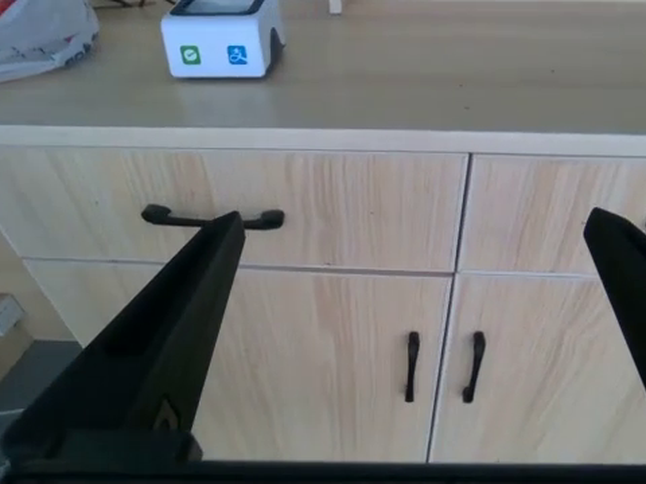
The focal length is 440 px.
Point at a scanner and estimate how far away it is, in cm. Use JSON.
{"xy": [220, 39], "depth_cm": 40.0}
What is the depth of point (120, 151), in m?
0.354
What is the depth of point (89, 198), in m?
0.388
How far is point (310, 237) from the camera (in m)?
0.407
